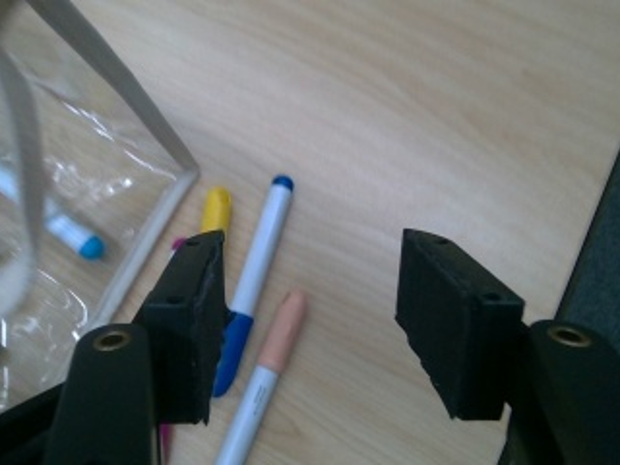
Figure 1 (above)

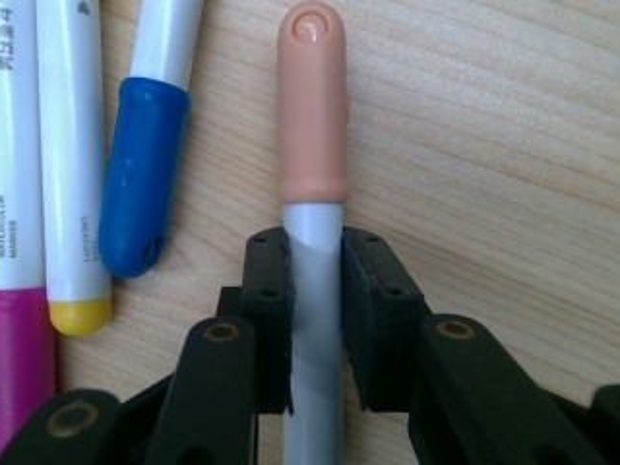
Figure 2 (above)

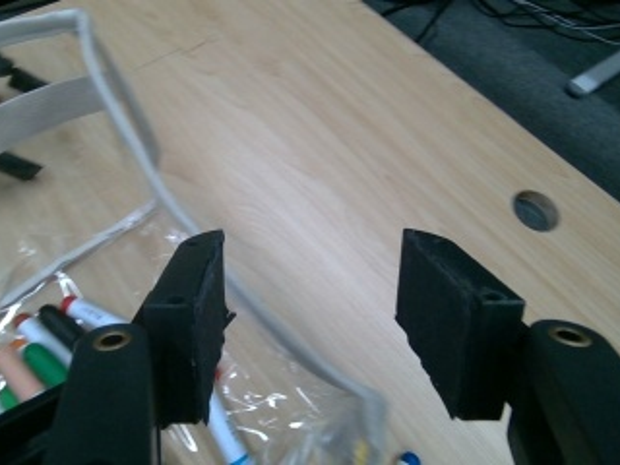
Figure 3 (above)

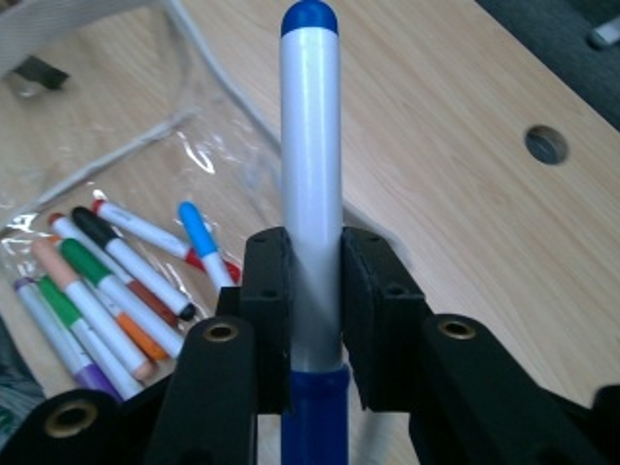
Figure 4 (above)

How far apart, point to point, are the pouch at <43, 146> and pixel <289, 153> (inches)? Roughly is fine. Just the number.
14
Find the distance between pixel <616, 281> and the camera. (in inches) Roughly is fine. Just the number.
16
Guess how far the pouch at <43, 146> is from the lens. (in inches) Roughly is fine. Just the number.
14
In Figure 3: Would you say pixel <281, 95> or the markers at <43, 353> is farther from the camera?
pixel <281, 95>
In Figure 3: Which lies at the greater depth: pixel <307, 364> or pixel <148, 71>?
pixel <148, 71>
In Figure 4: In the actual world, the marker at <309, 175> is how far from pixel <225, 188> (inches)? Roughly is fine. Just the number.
11
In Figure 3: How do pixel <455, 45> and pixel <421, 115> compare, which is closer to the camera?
pixel <421, 115>
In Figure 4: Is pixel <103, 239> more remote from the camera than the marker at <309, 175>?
Yep.
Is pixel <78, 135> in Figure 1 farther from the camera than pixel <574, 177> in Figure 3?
Nope.
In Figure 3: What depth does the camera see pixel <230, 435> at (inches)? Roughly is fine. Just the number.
11
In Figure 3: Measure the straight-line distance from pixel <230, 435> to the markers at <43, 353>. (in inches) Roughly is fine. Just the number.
6
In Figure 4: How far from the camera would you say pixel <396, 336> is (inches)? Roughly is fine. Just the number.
3
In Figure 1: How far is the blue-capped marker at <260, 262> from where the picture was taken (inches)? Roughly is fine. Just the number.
10
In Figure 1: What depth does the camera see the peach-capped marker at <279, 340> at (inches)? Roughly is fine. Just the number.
9
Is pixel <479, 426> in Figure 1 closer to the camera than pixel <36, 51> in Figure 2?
Nope.
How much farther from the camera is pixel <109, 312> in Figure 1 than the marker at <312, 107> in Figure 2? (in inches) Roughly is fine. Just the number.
6
